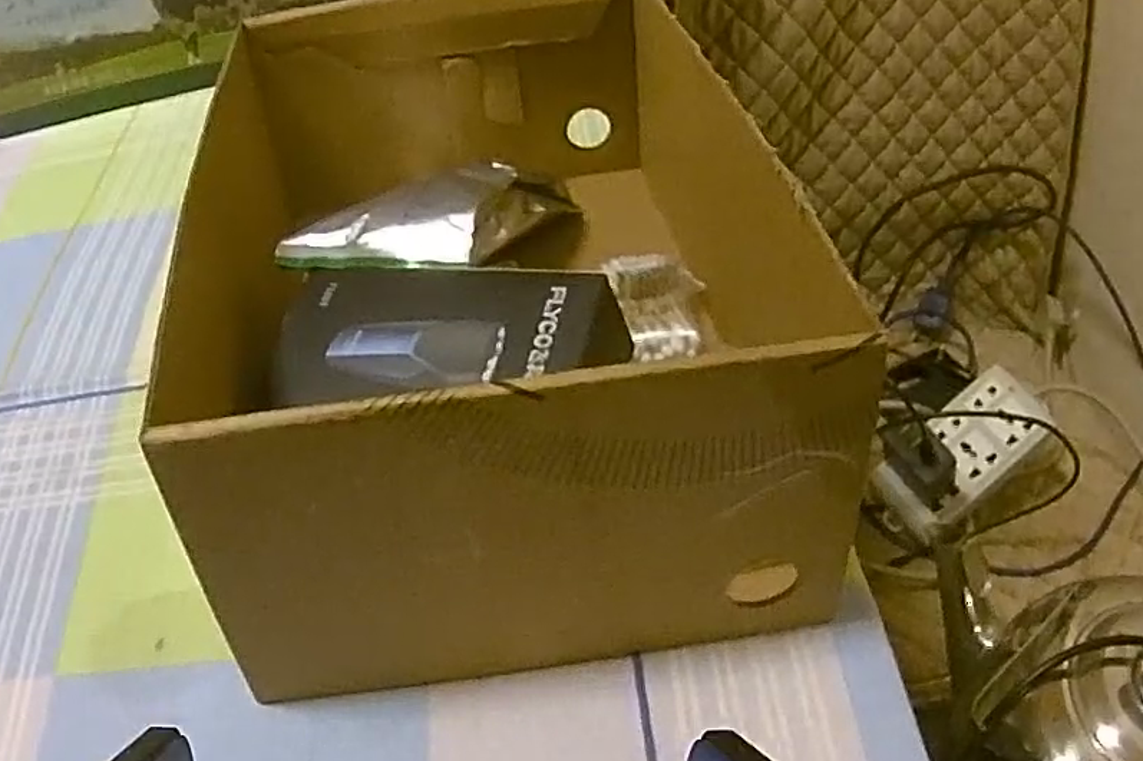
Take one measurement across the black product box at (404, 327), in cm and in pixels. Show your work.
Physical span ≈ 12.7 cm
Opposite edges: (279, 342), (615, 303)
Span in pixels = √((615 − 279)² + (342 − 303)²) = 338 px
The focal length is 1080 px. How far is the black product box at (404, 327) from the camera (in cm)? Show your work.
Distance from the camera = focal length × physical span / span in pixels = 1080 × 12.7 / 338 = 40.6 cm
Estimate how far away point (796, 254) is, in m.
0.340
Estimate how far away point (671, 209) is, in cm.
53.2
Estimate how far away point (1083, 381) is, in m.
0.903
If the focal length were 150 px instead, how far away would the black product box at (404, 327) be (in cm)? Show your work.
Distance from the camera = focal length × physical span / span in pixels = 150 × 12.7 / 338 = 5.6 cm
